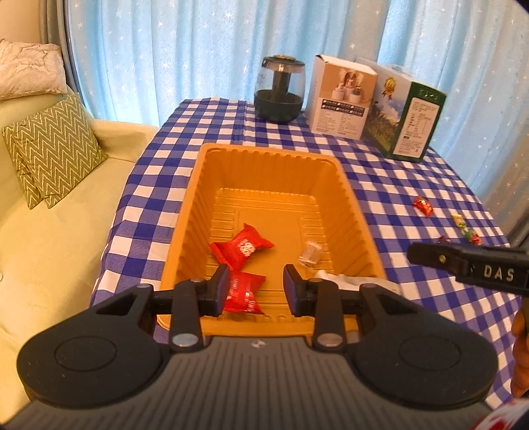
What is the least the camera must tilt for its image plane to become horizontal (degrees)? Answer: 45
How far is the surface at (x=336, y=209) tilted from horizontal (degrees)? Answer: 75
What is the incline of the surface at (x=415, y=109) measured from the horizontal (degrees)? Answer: 89
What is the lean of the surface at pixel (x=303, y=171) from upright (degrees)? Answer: 16
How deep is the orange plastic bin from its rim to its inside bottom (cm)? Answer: 6.2
